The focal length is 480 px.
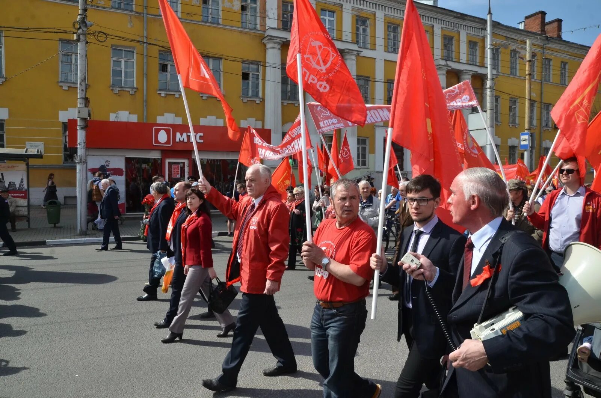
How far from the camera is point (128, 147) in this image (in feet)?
67.1

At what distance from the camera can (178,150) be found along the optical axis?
21953 mm

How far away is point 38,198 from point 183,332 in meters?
17.6

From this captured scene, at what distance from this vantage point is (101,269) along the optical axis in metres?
9.71

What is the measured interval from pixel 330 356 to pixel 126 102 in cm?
2127

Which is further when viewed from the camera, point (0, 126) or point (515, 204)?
point (0, 126)

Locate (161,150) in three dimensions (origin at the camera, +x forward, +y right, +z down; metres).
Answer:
(21.53, -6.20, -2.17)

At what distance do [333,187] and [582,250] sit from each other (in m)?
1.83

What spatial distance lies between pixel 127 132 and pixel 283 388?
18.2 meters

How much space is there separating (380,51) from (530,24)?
1820 cm

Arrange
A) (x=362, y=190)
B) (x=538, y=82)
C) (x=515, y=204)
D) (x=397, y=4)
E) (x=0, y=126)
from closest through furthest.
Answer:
1. (x=515, y=204)
2. (x=362, y=190)
3. (x=0, y=126)
4. (x=397, y=4)
5. (x=538, y=82)

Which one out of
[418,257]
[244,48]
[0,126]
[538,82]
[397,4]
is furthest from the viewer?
[538,82]

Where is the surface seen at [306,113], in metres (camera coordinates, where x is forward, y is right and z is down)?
(21.70, 0.26, -3.83)

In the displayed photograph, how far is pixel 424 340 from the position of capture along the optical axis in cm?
311

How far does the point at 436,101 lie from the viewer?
12.6ft

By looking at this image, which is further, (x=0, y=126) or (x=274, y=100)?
(x=274, y=100)

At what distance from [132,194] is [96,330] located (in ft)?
52.8

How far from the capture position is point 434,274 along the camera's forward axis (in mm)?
2818

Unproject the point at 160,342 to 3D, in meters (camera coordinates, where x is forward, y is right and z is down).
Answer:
(5.50, -1.60, 1.64)

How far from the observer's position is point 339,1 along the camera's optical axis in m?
27.4

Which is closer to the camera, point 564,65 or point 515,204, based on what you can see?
point 515,204

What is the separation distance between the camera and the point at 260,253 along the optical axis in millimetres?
4387

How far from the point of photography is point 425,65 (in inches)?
153
